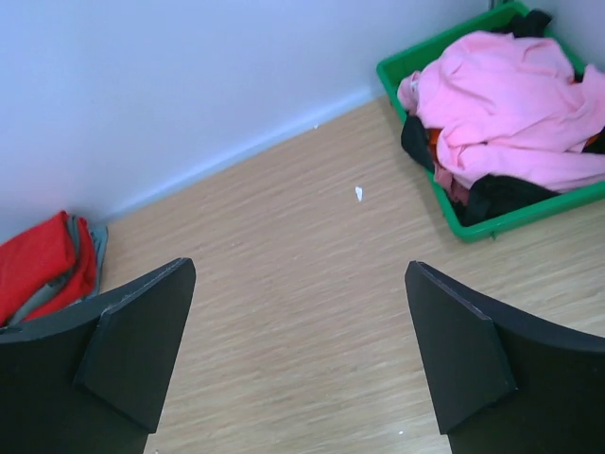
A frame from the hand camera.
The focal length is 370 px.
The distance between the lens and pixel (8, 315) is 68.0 cm.
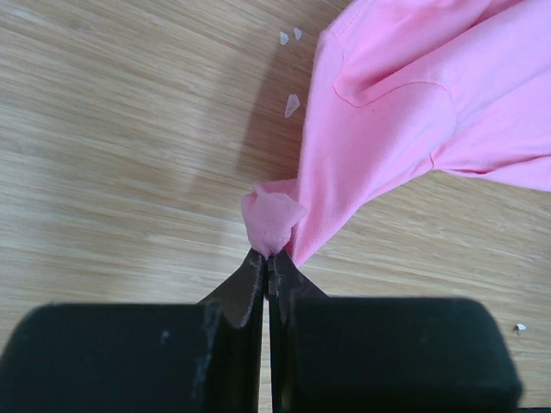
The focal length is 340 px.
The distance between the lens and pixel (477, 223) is 30.6 cm.
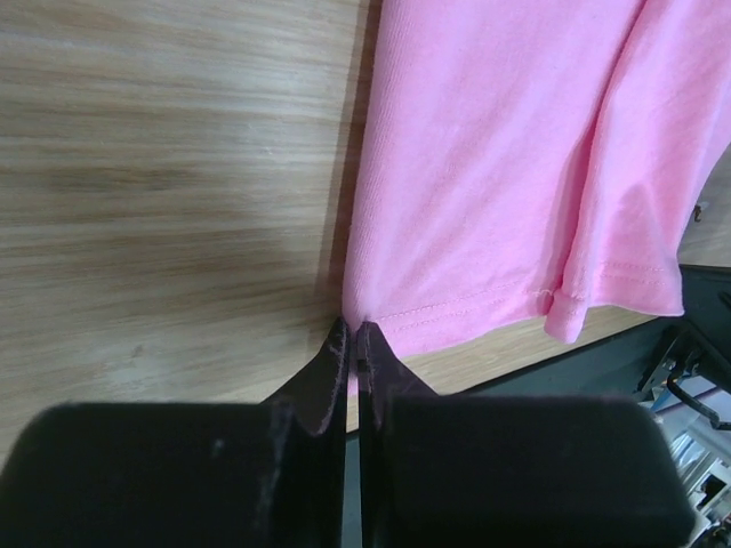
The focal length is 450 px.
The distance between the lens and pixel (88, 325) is 10.5 cm.
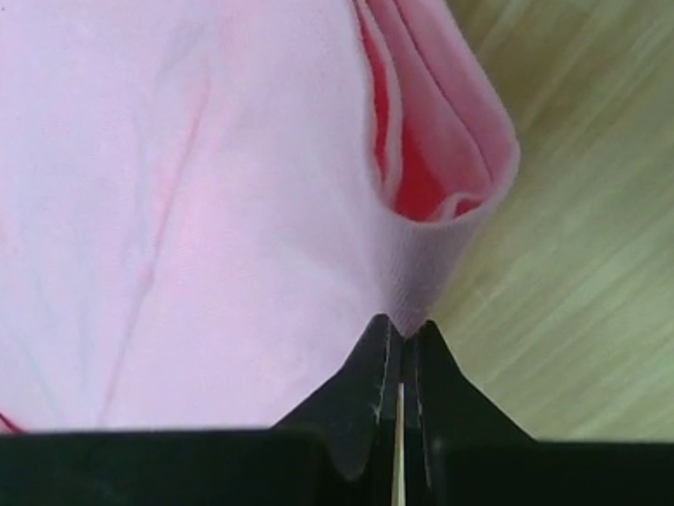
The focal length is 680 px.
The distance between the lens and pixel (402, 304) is 14.5 cm.
